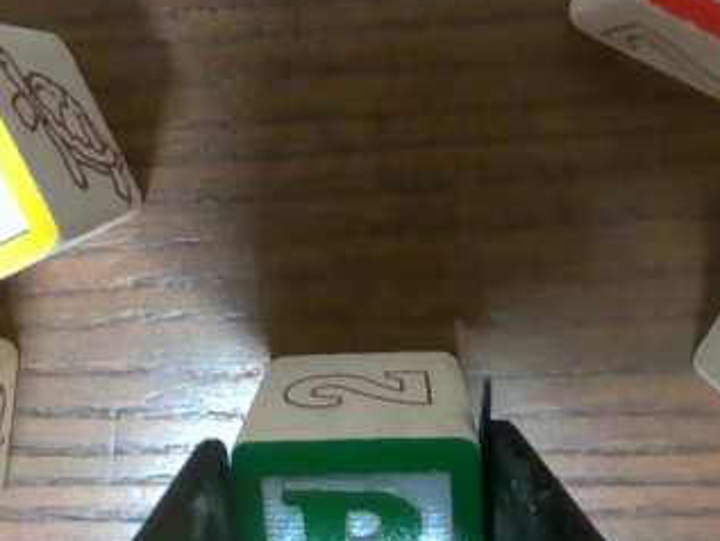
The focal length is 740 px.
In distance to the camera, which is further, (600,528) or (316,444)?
(600,528)

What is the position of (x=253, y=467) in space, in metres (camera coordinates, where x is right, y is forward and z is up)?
(-0.013, 0.087, -0.023)

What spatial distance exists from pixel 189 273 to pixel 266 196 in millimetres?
18

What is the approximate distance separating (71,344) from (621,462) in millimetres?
91

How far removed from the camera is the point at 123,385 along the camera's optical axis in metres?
0.121

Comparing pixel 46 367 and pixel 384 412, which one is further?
pixel 46 367

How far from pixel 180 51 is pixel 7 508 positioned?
0.274 feet

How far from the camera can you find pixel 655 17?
0.260 ft

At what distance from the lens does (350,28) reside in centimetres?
10.7

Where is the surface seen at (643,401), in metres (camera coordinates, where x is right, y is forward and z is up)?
(0.044, 0.118, -0.020)

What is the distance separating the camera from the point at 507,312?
11.5 cm

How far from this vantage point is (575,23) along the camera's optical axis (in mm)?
105

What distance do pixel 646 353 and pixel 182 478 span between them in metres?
0.073

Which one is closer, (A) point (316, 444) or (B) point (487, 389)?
(A) point (316, 444)

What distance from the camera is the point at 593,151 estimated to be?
109 millimetres

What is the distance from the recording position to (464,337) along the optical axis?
0.117m

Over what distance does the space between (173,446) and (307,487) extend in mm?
43

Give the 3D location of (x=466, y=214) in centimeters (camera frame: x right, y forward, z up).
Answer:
(1.6, 11.2, 0.9)

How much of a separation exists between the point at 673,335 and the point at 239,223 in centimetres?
6.9

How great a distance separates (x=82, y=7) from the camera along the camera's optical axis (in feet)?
0.353

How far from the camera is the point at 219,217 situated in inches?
4.48
